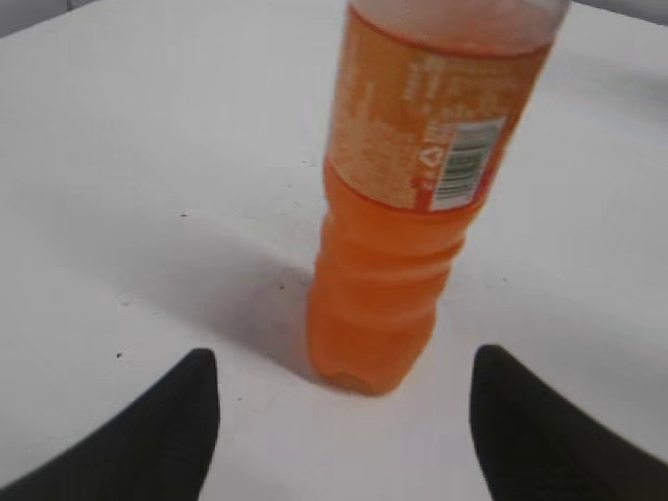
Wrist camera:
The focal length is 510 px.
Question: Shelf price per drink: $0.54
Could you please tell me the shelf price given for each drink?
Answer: $0.54 per drink

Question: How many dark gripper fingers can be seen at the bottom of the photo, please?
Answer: There are two dark gripper fingers.

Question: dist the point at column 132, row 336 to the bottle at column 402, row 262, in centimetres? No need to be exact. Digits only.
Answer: 14

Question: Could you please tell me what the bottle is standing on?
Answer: The bottle is standing on a whitish, flat surface.

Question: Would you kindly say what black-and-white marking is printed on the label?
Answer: A striped barcode

